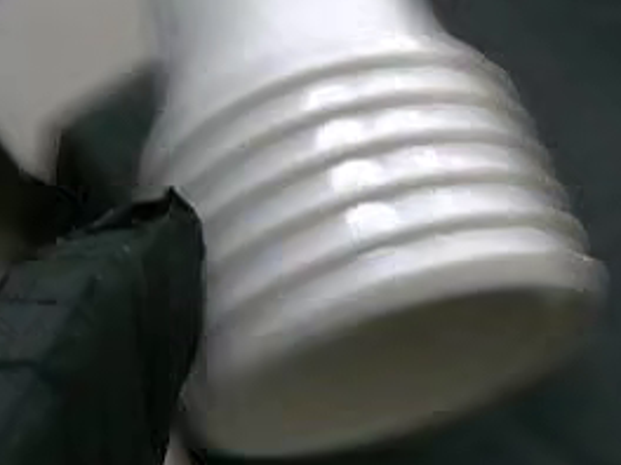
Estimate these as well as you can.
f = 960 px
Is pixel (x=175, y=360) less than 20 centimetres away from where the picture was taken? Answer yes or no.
Yes.

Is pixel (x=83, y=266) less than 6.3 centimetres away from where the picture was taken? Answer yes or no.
No.

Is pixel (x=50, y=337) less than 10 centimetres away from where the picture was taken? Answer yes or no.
Yes.

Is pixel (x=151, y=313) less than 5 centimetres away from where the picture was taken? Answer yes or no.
No.

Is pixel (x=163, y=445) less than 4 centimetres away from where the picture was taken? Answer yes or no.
No.

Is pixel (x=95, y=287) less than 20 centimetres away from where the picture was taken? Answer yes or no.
Yes.

